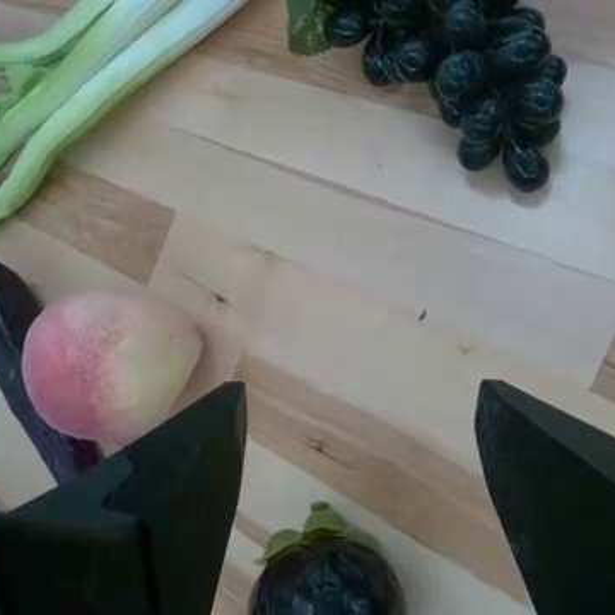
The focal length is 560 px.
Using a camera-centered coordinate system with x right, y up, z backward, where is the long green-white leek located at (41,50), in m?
-0.165, 0.156, -0.332
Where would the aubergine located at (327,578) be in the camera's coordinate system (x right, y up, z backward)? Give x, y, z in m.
0.005, -0.103, -0.210
